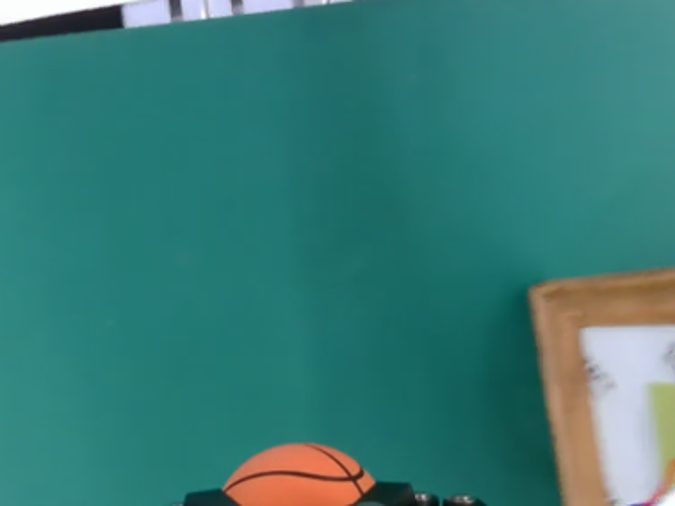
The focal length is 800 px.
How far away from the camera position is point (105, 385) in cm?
52.9

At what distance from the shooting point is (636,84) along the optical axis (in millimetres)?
547

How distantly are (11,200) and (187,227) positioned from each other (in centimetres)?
11.8

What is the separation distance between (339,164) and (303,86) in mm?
57

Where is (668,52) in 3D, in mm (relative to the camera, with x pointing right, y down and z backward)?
(218, -132, -548)

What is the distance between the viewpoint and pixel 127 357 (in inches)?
20.86

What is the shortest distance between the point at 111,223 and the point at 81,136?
61 mm

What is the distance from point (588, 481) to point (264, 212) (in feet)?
0.896

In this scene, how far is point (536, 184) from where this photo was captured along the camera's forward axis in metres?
0.544

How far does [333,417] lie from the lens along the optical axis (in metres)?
0.535

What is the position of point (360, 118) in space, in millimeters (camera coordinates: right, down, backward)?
(15, -89, -540)

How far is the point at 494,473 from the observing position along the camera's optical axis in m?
0.538

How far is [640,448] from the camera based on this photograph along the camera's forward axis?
0.483m

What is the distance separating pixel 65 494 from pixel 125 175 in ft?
0.710

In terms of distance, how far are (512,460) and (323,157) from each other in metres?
0.239

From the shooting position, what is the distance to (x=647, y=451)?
47.7 cm

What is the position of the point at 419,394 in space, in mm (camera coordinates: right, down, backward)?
(55, 95, -538)

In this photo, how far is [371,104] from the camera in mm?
540
